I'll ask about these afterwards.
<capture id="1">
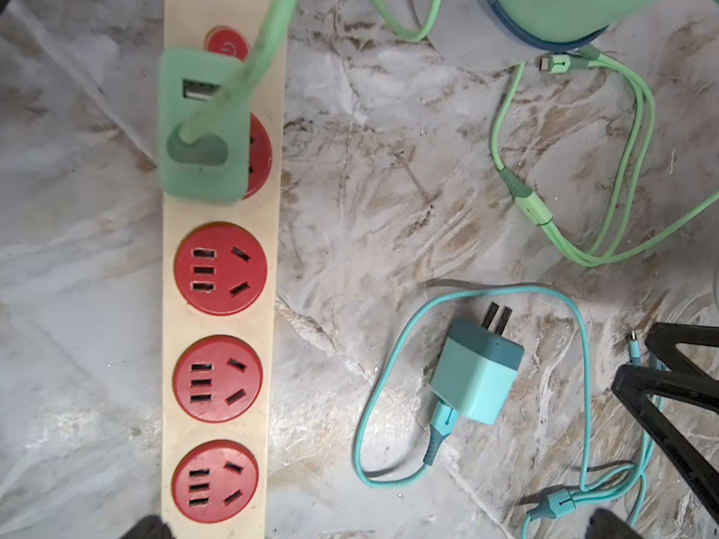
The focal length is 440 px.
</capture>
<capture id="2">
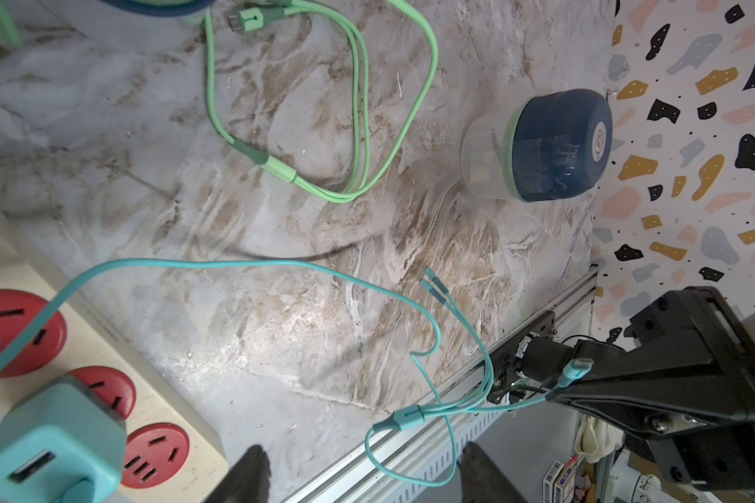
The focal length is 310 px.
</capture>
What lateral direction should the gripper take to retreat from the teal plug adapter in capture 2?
right

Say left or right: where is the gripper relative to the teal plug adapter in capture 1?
left

